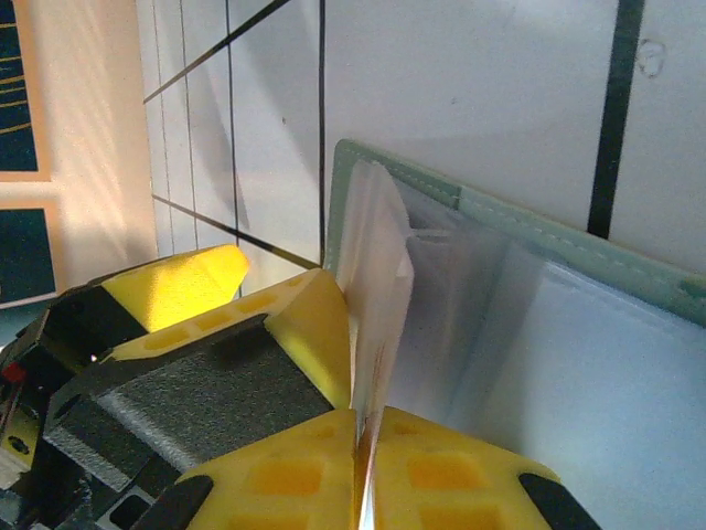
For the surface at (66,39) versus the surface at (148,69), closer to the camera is the surface at (148,69).
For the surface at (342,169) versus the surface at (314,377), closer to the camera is the surface at (314,377).
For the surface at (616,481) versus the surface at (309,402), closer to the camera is the surface at (616,481).
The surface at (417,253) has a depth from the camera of 4.5 inches.
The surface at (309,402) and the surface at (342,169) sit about 2.9 inches from each other.
